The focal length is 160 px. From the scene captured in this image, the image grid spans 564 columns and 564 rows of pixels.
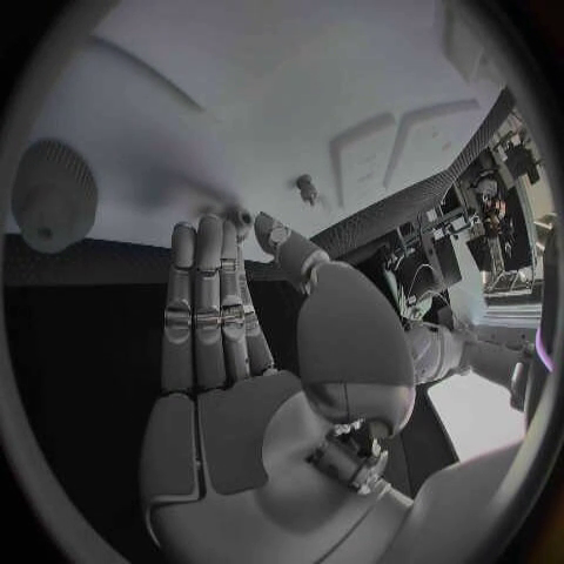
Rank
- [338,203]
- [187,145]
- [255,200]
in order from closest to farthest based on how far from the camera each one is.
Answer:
[187,145] < [255,200] < [338,203]

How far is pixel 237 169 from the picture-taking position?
0.093 metres

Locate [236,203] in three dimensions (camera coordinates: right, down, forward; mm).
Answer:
(-35, -53, 125)

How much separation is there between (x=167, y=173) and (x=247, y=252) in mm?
166

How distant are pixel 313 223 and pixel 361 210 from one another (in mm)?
106

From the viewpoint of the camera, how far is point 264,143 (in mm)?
82

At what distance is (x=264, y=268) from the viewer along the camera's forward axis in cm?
37.5

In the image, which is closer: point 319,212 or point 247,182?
point 247,182

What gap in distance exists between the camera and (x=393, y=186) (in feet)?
0.585

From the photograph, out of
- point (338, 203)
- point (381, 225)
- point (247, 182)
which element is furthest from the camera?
point (381, 225)

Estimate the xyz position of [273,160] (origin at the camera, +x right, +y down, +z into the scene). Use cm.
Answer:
(-0.3, -6.7, 9.7)

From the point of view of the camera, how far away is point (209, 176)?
88 mm

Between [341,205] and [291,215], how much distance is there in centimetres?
7.0

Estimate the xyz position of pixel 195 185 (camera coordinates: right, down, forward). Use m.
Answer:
(-0.054, -0.051, 0.089)

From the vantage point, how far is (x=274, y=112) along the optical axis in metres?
0.064

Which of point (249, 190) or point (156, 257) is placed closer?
point (249, 190)

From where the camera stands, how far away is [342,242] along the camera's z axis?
428 mm

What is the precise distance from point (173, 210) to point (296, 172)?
99 mm

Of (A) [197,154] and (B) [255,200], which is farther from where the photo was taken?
(B) [255,200]

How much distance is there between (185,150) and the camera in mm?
64

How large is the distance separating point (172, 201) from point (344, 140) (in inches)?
5.00

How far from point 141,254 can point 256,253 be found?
0.168 m

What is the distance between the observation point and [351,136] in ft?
0.288
